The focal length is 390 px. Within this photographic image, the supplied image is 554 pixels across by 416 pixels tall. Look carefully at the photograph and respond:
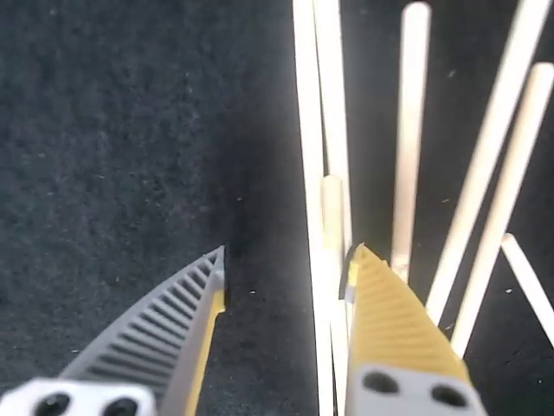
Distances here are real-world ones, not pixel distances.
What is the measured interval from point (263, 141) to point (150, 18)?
4.2 centimetres

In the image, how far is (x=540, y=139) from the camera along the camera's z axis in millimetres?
115

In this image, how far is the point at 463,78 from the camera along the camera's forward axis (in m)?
0.106

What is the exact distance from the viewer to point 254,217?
123 millimetres

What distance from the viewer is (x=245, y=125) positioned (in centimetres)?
11.0

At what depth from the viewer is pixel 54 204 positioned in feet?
0.389

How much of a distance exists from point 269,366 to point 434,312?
6.4cm

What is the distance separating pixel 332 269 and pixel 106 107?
0.279 feet

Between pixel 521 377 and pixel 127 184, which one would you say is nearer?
pixel 127 184

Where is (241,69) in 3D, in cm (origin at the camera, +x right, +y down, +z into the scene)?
(-0.7, -3.5, 10.3)

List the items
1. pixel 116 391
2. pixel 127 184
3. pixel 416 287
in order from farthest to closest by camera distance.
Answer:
pixel 416 287, pixel 127 184, pixel 116 391

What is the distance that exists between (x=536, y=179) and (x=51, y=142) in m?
0.143

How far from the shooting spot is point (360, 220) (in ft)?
0.410

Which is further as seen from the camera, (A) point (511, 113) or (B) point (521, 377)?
(B) point (521, 377)

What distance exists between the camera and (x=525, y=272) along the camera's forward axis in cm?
13.6

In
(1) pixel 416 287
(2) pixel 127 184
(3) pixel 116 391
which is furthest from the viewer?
(1) pixel 416 287

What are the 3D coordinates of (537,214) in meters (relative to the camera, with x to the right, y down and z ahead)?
(0.087, 0.004, 0.126)

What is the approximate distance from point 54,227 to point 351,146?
0.093 m

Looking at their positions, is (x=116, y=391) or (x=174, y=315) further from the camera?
(x=174, y=315)

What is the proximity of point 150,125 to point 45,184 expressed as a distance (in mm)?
37

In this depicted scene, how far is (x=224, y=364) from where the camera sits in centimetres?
15.1

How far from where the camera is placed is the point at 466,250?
13.1 cm

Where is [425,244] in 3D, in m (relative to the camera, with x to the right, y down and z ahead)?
(0.052, 0.014, 0.130)
